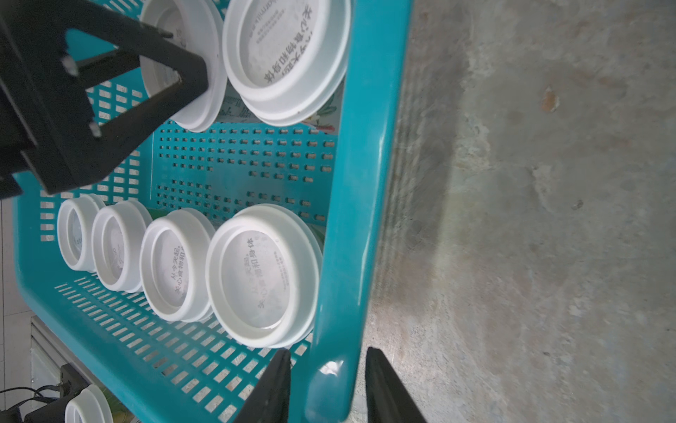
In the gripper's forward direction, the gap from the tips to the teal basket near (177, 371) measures 1.3 inches.
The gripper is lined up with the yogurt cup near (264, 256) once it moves 1.4 inches left and 0.5 inches up.
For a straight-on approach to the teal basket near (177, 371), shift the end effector 3.8 inches left and 2.3 inches down.
